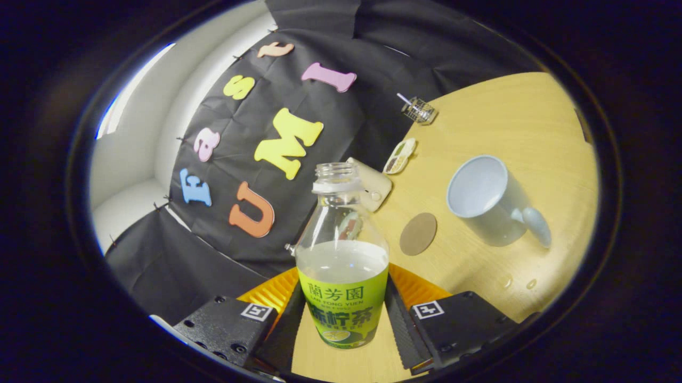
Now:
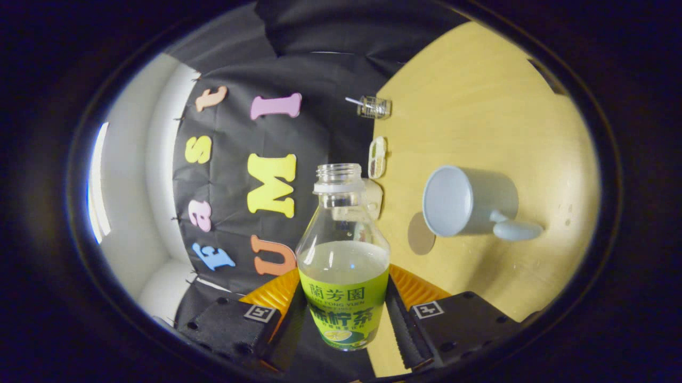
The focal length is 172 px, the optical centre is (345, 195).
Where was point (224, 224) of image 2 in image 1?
[223, 160]
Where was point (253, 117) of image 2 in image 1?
[304, 78]
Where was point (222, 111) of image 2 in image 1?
[279, 64]
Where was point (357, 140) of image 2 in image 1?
[385, 136]
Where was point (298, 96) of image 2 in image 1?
[353, 76]
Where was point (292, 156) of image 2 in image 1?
[320, 124]
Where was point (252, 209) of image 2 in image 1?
[257, 157]
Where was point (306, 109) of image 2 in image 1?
[354, 90]
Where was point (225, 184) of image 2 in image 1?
[245, 125]
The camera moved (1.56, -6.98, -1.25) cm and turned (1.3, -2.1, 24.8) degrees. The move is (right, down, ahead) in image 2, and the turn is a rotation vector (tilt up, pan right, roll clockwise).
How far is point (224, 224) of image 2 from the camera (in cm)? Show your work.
Same point in image 1: (223, 160)
Lens distortion: too large to triangulate
Estimated depth ≈ 85.4 cm
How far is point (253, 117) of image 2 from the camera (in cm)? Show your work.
Same point in image 1: (304, 78)
Lens distortion: too large to triangulate
Estimated depth ≈ 72.3 cm
